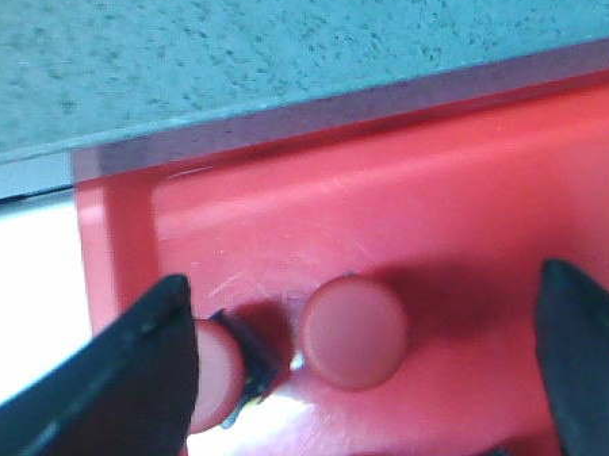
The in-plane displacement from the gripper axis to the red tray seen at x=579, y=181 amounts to 98 millimetres right and 58 millimetres down.
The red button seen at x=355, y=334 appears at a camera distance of 226 millimetres.
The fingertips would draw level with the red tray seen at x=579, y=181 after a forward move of 188 millimetres.
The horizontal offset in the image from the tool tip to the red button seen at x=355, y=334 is 5 millimetres left.
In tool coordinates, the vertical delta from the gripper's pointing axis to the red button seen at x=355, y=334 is 71 millimetres down.
